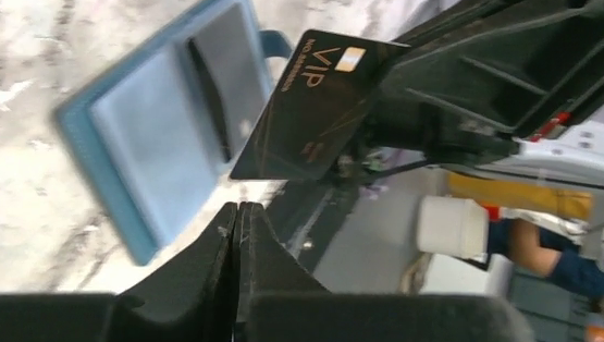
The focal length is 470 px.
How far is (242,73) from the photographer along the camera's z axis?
0.289 metres

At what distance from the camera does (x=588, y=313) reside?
2488 mm

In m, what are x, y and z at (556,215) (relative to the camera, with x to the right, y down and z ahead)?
(0.468, 0.080, 0.911)

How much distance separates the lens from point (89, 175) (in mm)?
210

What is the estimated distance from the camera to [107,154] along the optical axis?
0.211 m

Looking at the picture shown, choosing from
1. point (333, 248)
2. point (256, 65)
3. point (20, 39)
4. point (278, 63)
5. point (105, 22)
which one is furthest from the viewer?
point (333, 248)

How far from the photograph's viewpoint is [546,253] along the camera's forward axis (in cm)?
146.2

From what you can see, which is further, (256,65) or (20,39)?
(256,65)

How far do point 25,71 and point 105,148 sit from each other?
47 millimetres

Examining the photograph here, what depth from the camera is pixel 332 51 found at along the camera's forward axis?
0.182 meters

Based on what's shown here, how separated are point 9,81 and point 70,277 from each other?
9.6cm

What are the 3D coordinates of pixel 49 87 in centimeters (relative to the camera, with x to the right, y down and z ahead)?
(-10.7, -3.5, 18.9)

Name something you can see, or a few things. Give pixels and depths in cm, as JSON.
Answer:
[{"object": "black VIP card", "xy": [319, 109], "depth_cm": 20.4}]

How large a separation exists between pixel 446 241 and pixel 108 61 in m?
0.726

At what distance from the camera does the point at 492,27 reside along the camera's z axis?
0.634ft

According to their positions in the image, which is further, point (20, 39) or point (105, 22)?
point (105, 22)

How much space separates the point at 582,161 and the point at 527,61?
301mm

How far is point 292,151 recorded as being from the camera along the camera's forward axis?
0.220 metres
